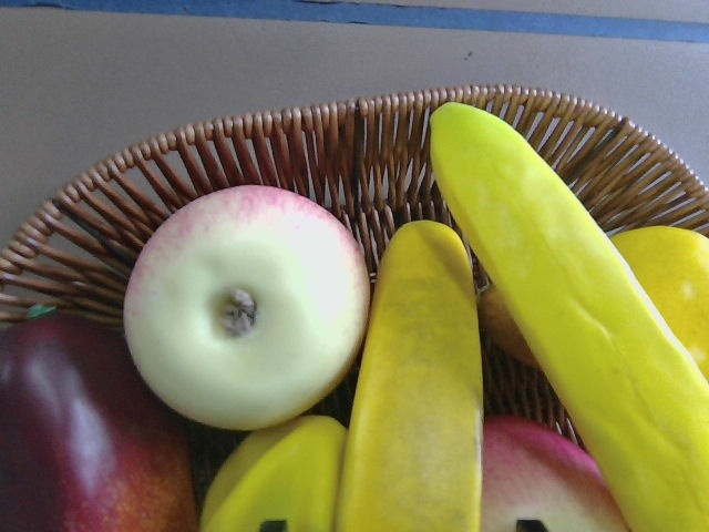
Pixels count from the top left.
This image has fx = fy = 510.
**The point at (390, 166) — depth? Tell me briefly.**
Roughly 20.9 centimeters.

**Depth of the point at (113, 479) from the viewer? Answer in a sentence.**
I'd estimate 14.9 centimeters.

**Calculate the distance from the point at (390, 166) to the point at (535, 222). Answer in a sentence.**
My estimate is 7.9 centimeters.

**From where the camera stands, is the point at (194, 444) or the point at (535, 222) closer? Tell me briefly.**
The point at (535, 222), by the look of it.

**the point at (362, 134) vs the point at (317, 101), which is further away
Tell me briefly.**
The point at (317, 101).

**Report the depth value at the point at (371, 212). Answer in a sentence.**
The point at (371, 212) sits about 22.0 centimeters away.

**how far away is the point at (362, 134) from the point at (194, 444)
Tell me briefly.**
Somewhere around 12.9 centimeters.

